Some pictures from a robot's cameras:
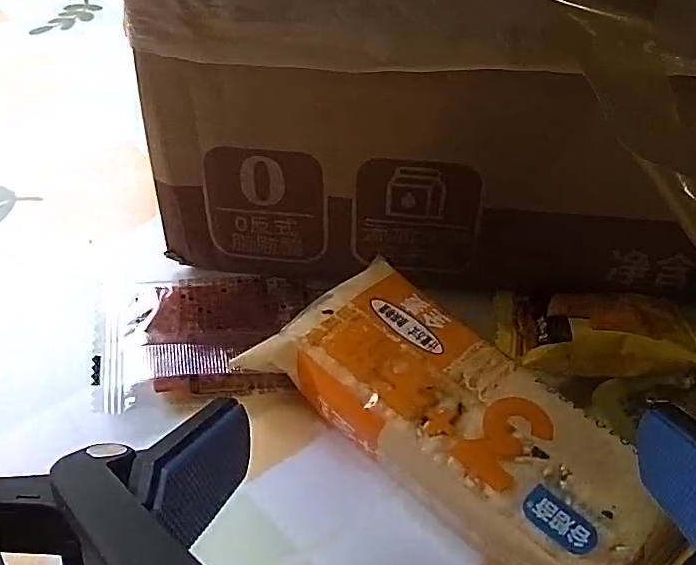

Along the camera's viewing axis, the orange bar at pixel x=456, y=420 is 0.17 metres out.
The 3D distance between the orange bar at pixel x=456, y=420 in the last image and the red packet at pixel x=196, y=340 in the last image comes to 0.09 metres.
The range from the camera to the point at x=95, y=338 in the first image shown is 0.23 metres.
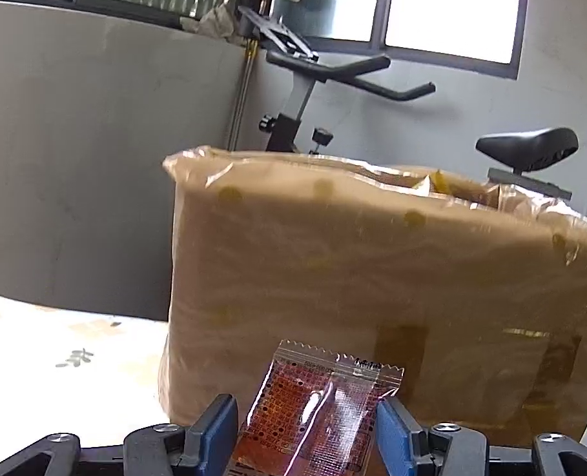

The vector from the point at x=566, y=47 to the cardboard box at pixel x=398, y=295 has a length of 1.28 metres.
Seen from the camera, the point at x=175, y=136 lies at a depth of 1.49 metres.
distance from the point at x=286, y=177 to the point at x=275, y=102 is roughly 1.48 metres
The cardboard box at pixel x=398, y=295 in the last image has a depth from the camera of 0.24 metres.
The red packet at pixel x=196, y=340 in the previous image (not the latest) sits 0.22 metres from the camera.
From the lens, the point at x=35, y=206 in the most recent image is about 1.12 metres away.
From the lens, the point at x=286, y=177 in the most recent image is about 0.22 metres away.
